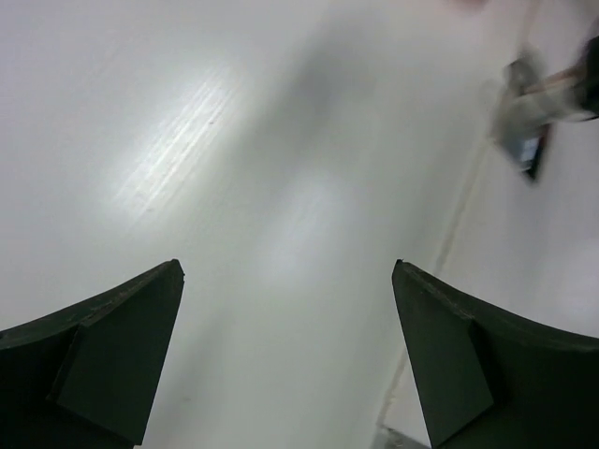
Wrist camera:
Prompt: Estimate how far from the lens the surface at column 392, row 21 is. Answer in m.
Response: Its depth is about 0.46 m.

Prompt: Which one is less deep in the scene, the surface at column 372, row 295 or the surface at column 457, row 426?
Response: The nearer one is the surface at column 457, row 426.

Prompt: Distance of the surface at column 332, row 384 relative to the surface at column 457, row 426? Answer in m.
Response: The distance is about 0.31 m.

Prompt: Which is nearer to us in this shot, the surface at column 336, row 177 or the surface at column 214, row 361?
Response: It looks like the surface at column 214, row 361 is nearer.

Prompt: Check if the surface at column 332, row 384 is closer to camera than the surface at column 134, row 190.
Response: no

